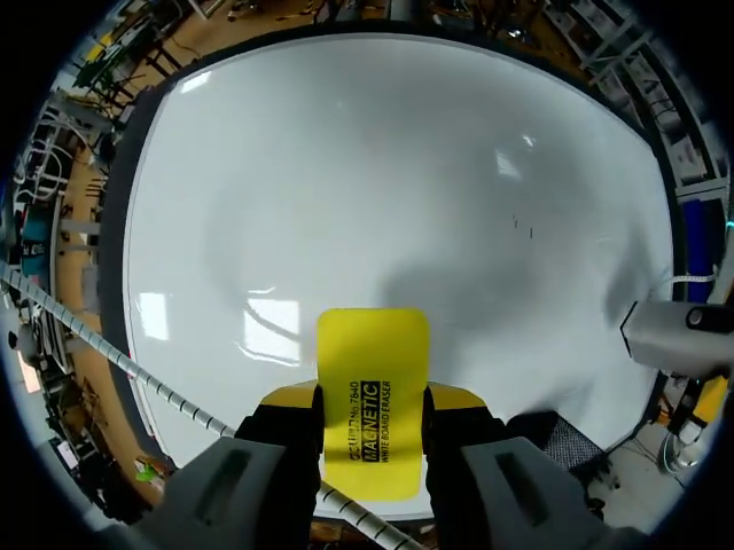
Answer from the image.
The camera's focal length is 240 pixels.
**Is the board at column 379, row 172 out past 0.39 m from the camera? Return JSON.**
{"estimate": false}

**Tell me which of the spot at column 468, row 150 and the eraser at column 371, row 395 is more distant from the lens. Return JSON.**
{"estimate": "spot at column 468, row 150"}

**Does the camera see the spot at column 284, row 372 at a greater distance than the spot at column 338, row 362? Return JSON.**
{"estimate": true}

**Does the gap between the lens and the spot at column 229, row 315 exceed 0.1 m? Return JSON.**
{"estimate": true}

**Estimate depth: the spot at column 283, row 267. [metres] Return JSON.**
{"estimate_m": 0.179}

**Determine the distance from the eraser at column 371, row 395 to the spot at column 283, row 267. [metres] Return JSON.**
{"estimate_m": 0.125}

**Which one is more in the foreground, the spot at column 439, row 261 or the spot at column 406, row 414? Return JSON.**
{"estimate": "spot at column 406, row 414"}

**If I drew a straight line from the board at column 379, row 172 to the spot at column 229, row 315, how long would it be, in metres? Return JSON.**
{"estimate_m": 0.172}

